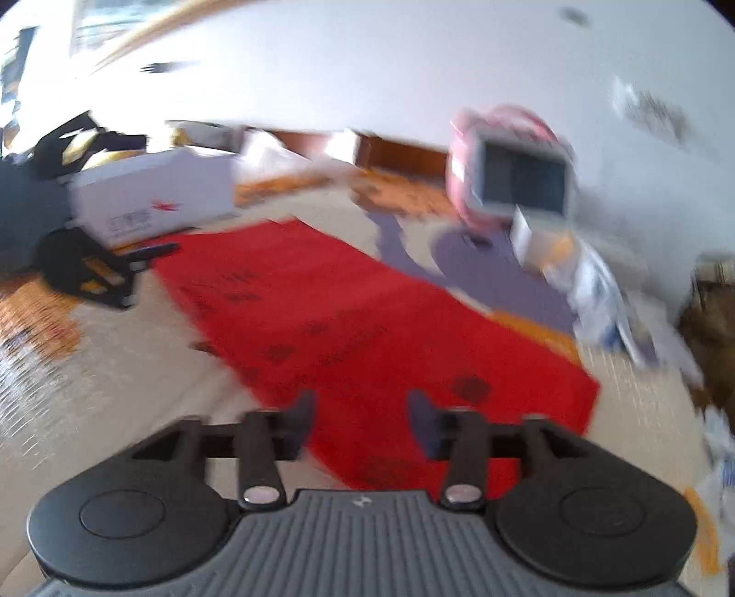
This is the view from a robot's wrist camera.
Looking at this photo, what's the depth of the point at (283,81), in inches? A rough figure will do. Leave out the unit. 32
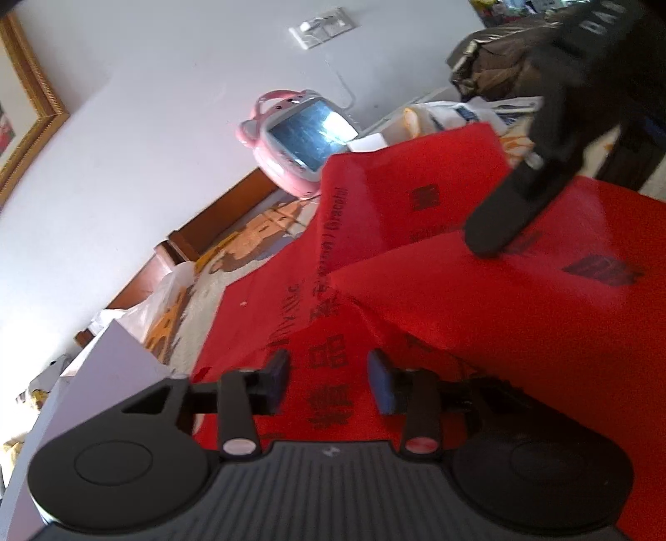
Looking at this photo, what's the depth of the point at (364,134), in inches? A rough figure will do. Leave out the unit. 18
